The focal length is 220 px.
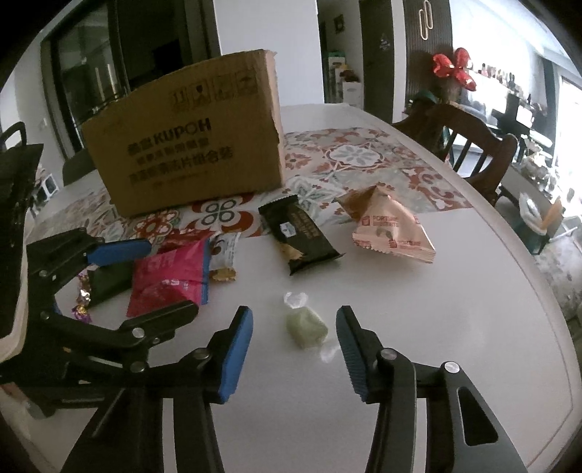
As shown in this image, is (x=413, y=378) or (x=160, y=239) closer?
(x=413, y=378)

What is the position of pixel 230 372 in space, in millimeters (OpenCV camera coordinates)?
(-24, 45, 73)

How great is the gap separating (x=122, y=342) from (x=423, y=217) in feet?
0.830

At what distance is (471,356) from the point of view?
10.0 cm

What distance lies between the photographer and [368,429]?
0.281ft

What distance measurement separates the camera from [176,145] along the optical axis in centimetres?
18.4

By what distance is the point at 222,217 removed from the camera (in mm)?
221

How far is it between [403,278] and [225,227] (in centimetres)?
16.4

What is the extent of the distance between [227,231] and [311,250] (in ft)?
0.287

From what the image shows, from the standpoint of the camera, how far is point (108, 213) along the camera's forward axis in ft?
0.913

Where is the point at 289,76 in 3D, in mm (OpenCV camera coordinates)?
(-31, -1069, 1075)

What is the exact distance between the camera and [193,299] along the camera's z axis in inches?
5.38

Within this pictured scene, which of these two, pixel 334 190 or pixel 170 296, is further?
pixel 334 190

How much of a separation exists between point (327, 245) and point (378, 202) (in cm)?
4.8

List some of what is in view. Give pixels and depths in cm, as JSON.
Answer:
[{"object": "small white packet", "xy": [223, 255], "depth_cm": 16.9}, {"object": "beige triangular packet", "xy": [389, 228], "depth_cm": 14.1}, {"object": "pink packet", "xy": [170, 280], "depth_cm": 13.7}, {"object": "small pale green candy", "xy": [307, 327], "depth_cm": 12.3}, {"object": "patterned mat", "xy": [349, 156], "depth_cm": 29.6}, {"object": "black bar", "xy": [302, 240], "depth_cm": 17.1}]

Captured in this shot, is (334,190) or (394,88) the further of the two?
(394,88)

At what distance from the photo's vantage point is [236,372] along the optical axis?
0.080 meters

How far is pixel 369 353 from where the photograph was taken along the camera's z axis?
76mm
